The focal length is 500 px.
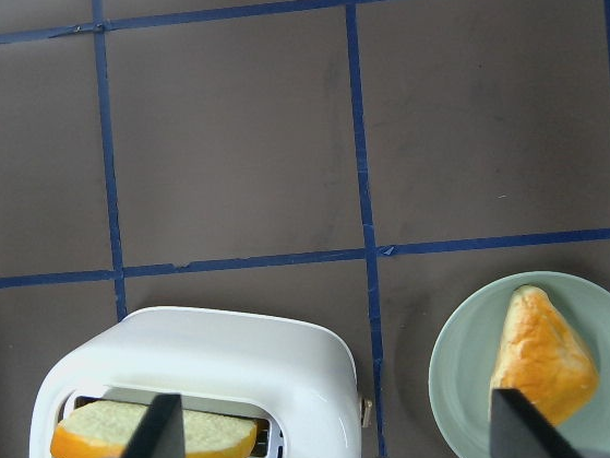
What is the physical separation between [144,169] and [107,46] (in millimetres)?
126

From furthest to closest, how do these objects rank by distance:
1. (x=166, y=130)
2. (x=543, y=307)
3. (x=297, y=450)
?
(x=166, y=130)
(x=543, y=307)
(x=297, y=450)

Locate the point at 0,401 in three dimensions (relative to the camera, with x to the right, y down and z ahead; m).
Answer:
(-0.309, 0.175, 0.511)

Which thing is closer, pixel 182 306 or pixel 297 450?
pixel 297 450

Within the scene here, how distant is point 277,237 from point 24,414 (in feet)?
1.031

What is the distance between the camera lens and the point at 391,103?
476 millimetres

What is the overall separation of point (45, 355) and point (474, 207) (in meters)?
0.446

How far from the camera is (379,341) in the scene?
0.489 m

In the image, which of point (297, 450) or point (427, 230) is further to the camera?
point (427, 230)

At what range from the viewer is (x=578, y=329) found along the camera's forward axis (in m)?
0.475

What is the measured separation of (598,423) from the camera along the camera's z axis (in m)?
0.473

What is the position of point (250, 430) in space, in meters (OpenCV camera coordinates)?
(-0.034, 0.126, 0.319)

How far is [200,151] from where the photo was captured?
0.487 metres

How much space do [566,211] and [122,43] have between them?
454 mm

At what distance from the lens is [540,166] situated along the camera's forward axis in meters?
0.473

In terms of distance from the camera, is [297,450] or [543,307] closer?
[297,450]

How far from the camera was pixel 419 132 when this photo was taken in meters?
0.476

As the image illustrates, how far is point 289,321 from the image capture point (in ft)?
1.574

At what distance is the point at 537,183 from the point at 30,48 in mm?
508

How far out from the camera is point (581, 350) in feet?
1.452

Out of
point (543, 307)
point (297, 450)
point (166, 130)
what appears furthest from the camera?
point (166, 130)

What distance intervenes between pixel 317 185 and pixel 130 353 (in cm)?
22.7

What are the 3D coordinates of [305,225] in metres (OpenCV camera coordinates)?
(0.000, -0.003, 0.486)
